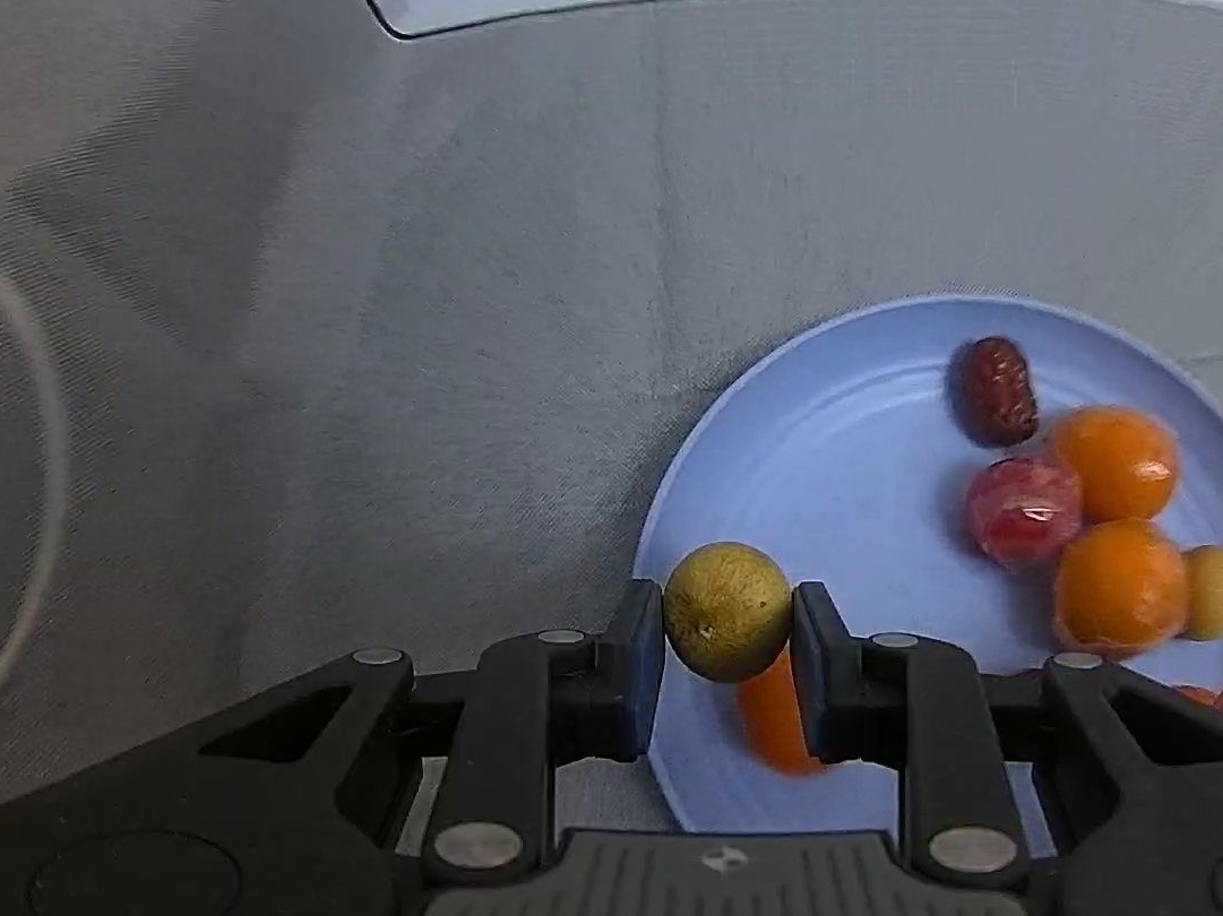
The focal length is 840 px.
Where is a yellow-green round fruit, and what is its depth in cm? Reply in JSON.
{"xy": [728, 610], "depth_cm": 13.5}
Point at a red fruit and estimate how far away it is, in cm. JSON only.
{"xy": [1023, 508], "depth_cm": 21.3}
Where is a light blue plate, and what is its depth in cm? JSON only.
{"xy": [834, 456], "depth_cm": 24.0}
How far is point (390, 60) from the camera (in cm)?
33.6
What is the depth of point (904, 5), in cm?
34.9
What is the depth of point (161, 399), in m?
0.189
